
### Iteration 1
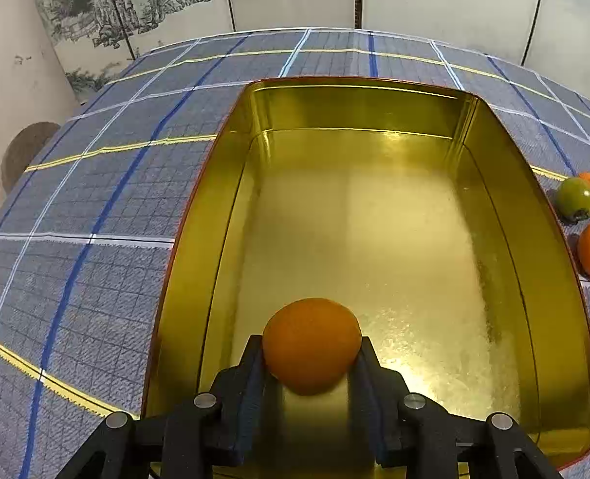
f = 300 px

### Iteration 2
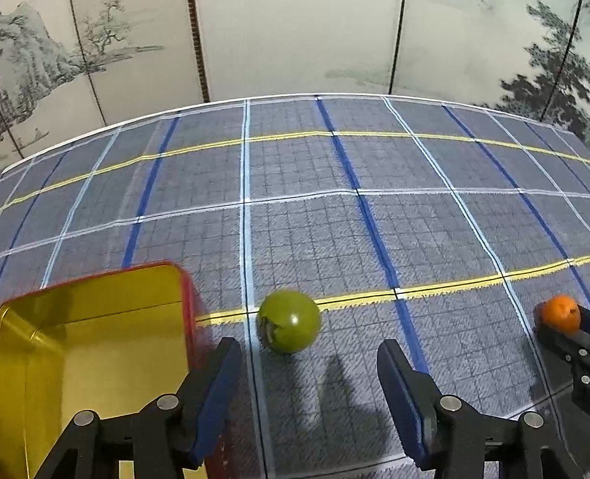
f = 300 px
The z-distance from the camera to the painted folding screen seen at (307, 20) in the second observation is 57 centimetres.
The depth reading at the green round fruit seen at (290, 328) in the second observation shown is 16 centimetres.
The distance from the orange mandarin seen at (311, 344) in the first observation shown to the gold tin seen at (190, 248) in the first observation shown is 7 centimetres.
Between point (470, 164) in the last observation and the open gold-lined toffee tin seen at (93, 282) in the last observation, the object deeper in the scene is point (470, 164) in the last observation.
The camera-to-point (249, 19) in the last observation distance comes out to 56 centimetres.
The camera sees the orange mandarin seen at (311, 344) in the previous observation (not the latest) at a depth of 9 centimetres.
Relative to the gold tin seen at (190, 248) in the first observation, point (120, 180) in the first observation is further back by 10 centimetres.
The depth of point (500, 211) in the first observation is 16 centimetres.
